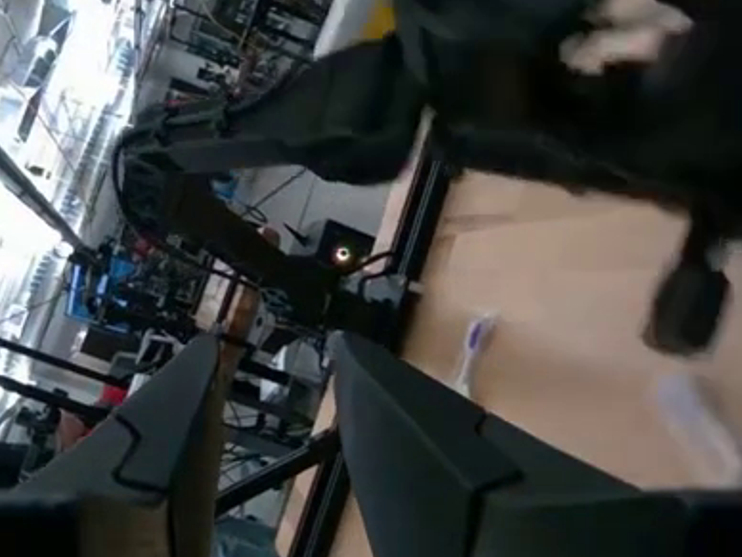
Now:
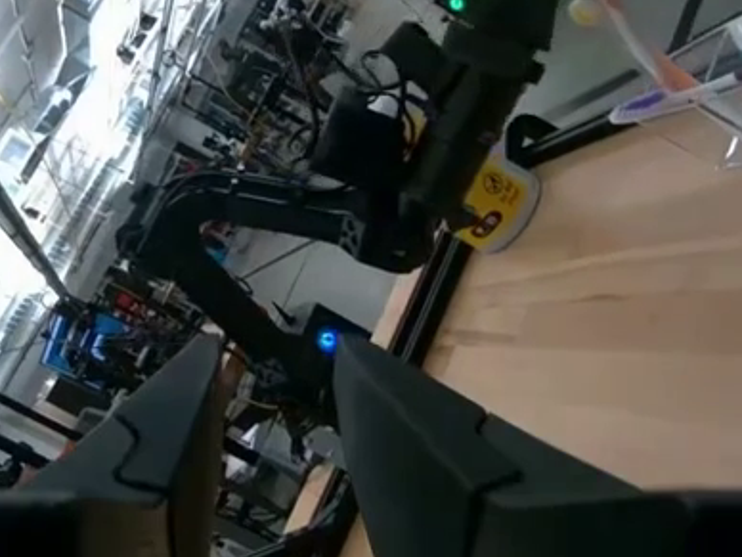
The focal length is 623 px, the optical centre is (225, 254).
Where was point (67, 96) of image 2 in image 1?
[52, 46]
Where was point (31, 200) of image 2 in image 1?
[33, 157]
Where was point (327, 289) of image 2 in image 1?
[338, 204]
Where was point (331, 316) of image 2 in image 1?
[343, 230]
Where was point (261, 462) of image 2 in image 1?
[292, 381]
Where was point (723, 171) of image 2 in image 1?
hidden
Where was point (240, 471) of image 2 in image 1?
[273, 393]
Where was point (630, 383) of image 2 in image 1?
[629, 241]
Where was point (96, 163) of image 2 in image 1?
[92, 112]
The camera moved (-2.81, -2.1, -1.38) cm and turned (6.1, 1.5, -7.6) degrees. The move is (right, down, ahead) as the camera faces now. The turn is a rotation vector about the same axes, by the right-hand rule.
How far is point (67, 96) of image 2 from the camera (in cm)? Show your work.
Same point in image 1: (52, 46)
Lens distortion: small
Without the rotation = (52, 46) rotated by (-6.1, -1.5, 7.6) degrees = (64, 95)
Disparity in x = 64 − 67 = -3 px, too small to triangulate
Depth ≈ 519.5 cm
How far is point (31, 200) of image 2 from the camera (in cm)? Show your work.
Same point in image 1: (33, 157)
Lens distortion: small
Without the rotation = (33, 157) rotated by (-6.1, -1.5, 7.6) degrees = (28, 198)
Disparity in x = 28 − 31 = -3 px, too small to triangulate
Depth ≈ 520.8 cm
